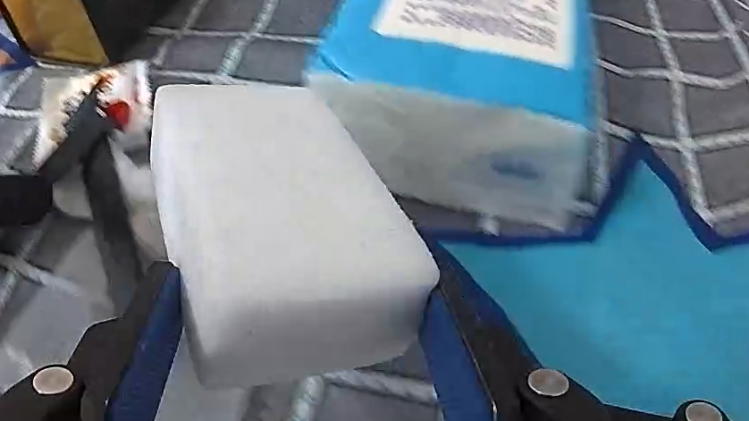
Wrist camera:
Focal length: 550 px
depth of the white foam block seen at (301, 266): 10 cm
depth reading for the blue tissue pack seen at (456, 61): 16 cm
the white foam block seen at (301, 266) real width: 5 cm
